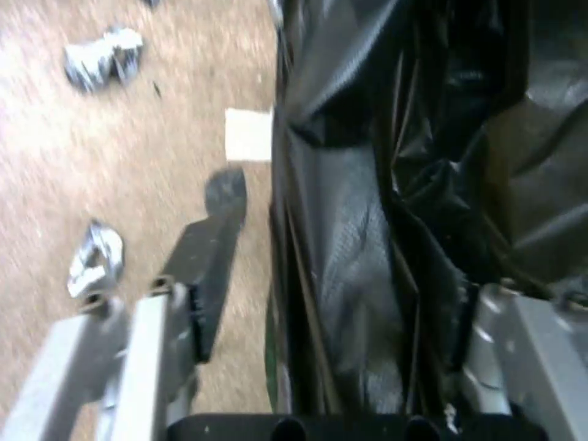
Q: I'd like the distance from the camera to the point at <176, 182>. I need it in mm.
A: 364 mm.
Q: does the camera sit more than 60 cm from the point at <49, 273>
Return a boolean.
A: False
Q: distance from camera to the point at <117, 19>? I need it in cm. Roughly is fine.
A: 39 cm.
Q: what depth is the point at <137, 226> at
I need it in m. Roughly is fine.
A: 0.35 m.
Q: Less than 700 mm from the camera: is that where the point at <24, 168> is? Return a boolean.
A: True
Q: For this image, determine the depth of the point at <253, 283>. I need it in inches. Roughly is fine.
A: 14 in.
